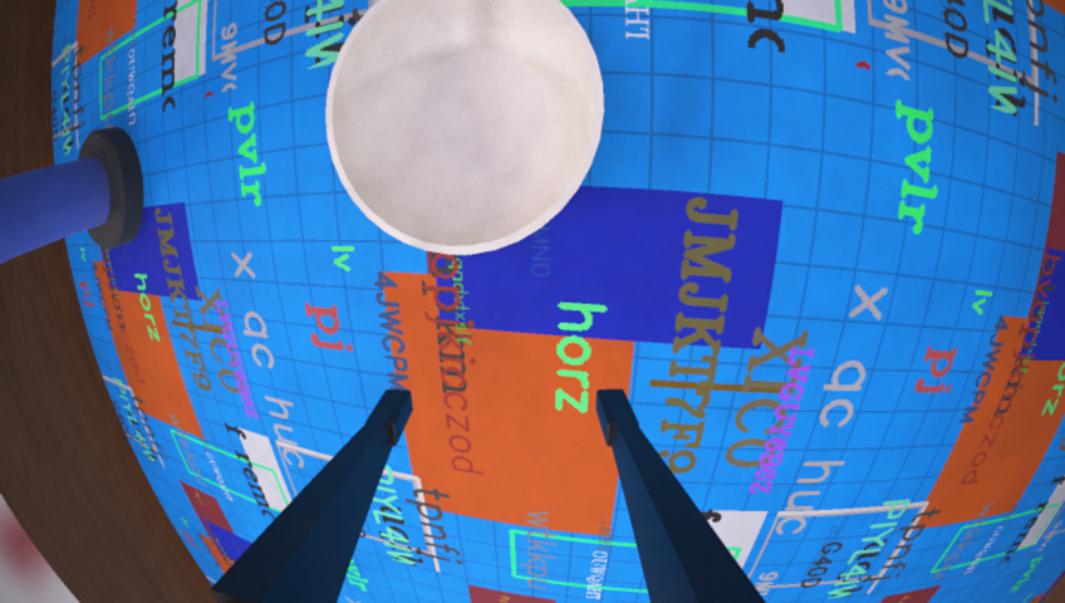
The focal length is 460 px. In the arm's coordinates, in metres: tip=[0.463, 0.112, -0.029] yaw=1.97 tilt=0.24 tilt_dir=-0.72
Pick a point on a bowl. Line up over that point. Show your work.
Bowl: pixel (464, 118)
Where the gripper would land: (530, 346)
Gap right in the image ~ -0.026 m
Gap up in the image ~ 0.100 m
Image right, in the arm's axes = (cos(yaw), sin(yaw)) = (cos(1.97), sin(1.97)) = (-0.389, 0.921)
Image up, in the arm's axes = (-sin(yaw), cos(yaw)) = (-0.921, -0.389)
Move = gap right * image right + gap up * image up = -0.026 * (-0.389, 0.921) + 0.100 * (-0.921, -0.389) = (-0.082, -0.063) m
Goal = tip + move = (0.463, 0.112) + (-0.082, -0.063) = (0.381, 0.049) m
Length of the move = sqrt((-0.082)**2 + (-0.063)**2) = 0.103 m
Lined up before the move (within 0.02 m)? 0.103 >= 0.02, so no
